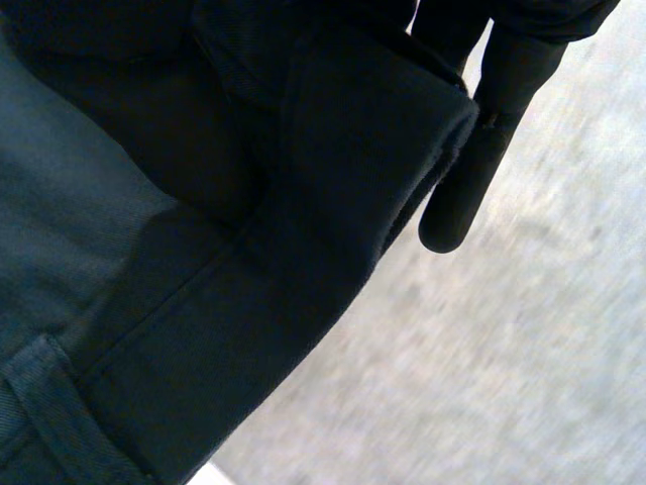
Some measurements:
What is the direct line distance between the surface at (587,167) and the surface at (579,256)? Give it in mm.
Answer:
119mm
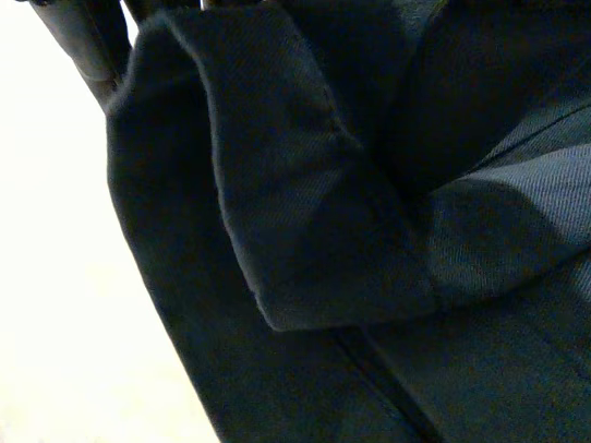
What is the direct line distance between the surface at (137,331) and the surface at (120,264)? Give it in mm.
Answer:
100mm
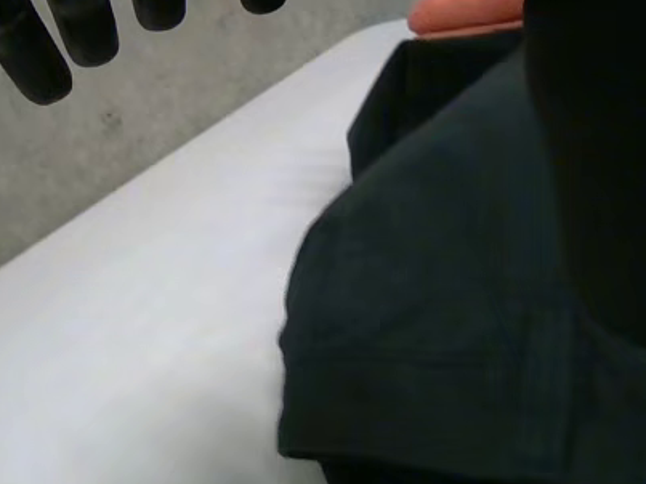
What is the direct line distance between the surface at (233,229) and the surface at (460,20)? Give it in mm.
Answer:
338mm
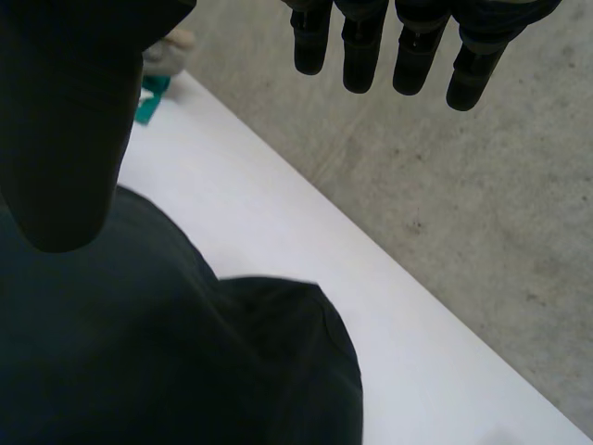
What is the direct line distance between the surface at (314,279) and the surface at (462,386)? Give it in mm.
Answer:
229mm
